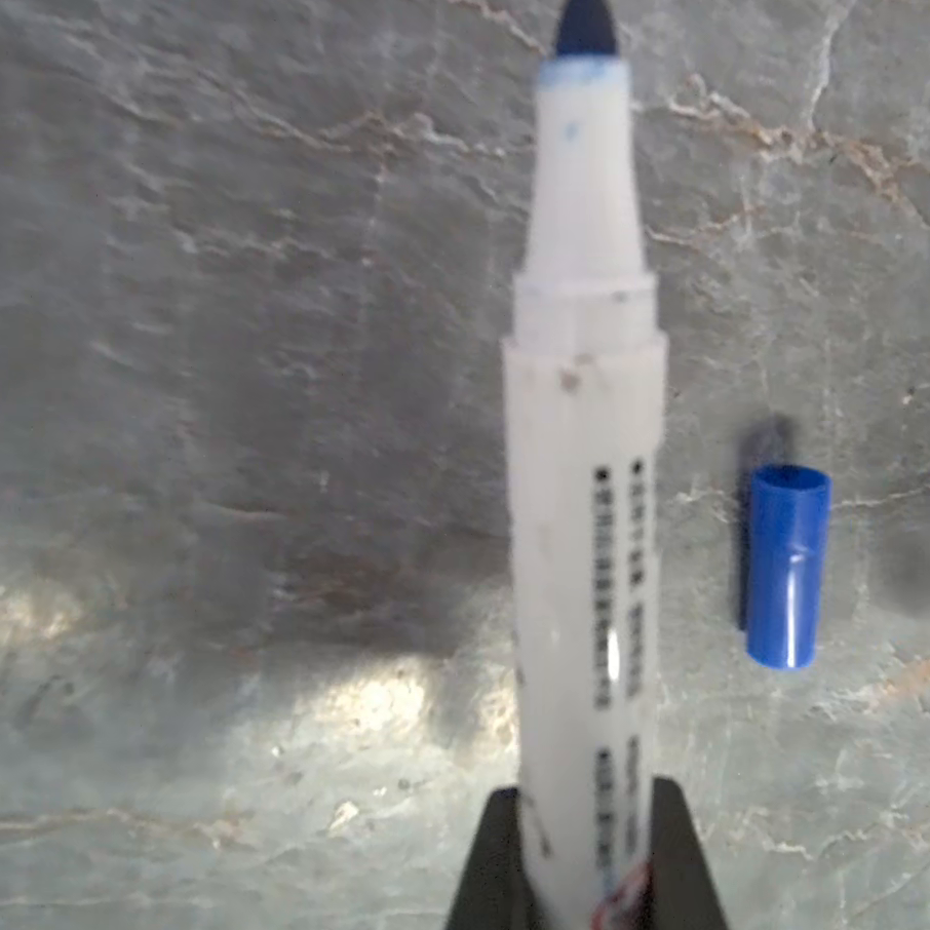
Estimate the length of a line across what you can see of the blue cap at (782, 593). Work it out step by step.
True size: about 3.7 cm
Edges: (777, 668), (792, 465)
Size in the image = sqrt((792 - 777)^2 + (668 - 465)^2) = 204 px
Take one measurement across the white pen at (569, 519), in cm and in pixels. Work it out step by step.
True size: about 1.2 cm
Edges: (511, 519), (653, 519)
Size in the image = 653 - 511 = 142 px
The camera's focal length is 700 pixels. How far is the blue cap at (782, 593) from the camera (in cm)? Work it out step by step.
Distance = focal length * true size / size in the image = 700 * 3.7 / 204 = 12.7 cm
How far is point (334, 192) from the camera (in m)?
0.10
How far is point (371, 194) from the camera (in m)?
0.10
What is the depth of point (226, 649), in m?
0.10
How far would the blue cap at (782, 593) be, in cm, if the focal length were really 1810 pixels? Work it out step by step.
Distance = focal length * true size / size in the image = 1810 * 3.7 / 204 = 32.8 cm
